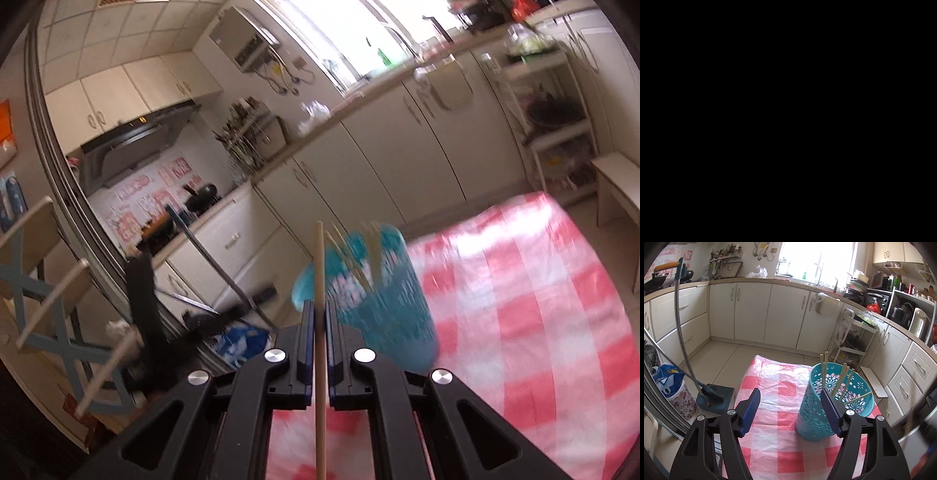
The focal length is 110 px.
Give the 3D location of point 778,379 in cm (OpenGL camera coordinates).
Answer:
(-3.7, -6.1, -36.4)

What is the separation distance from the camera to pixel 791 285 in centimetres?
88.6

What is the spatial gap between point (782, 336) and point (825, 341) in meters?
0.483

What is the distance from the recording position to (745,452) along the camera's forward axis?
16.4 cm

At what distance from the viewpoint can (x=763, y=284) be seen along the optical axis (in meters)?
0.871

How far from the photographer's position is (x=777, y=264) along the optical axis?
3.708 feet

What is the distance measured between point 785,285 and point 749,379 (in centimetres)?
94.7

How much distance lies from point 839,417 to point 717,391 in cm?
86.1

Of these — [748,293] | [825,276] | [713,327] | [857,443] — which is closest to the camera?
[857,443]

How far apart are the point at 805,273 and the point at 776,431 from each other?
1.748 meters

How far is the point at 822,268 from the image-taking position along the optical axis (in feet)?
3.900

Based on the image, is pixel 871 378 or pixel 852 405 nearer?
pixel 852 405

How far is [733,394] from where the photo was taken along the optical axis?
0.737 metres

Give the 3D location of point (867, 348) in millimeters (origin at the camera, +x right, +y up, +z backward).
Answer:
(835, 137, -1002)

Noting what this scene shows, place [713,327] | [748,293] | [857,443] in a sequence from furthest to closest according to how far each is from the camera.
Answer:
[713,327] > [748,293] > [857,443]

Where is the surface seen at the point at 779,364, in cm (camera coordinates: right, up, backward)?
(-4.0, -1.1, -44.2)

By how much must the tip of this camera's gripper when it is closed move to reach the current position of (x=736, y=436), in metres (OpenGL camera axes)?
(-0.036, -0.016, 0.073)

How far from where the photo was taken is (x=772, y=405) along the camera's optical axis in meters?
0.283

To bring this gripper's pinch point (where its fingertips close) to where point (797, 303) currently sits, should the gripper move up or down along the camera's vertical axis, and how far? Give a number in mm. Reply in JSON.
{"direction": "up", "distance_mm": 596}

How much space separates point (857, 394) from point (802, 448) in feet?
0.567

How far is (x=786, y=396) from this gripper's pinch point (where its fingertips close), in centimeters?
20.1

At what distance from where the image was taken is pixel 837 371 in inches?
9.03

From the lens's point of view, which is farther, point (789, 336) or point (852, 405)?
point (789, 336)

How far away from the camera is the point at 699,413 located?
0.517m

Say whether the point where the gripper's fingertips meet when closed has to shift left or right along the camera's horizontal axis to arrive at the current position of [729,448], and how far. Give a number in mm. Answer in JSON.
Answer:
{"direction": "left", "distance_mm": 33}

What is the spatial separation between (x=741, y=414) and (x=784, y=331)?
1152mm
